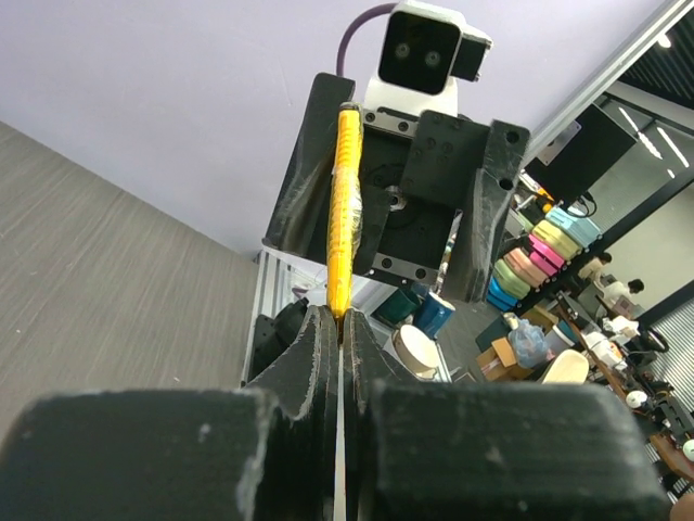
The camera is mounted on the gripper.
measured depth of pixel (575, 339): 2.993 m
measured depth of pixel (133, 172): 0.814 m
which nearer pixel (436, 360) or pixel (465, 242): pixel (465, 242)
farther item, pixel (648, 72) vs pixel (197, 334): pixel (648, 72)
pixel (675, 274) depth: 3.886 m
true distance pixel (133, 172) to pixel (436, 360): 0.753 m
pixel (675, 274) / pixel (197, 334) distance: 4.576 m
